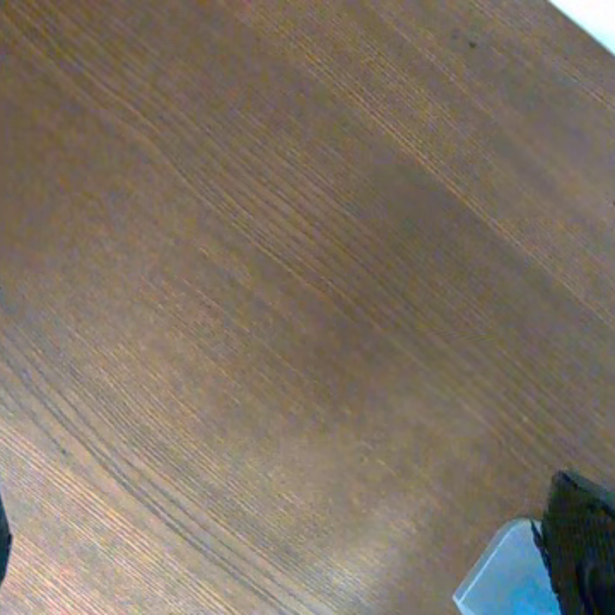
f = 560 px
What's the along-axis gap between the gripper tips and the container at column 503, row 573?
158 mm.
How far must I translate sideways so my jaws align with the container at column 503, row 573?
134 mm right.
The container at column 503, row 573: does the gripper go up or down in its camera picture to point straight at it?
Down.
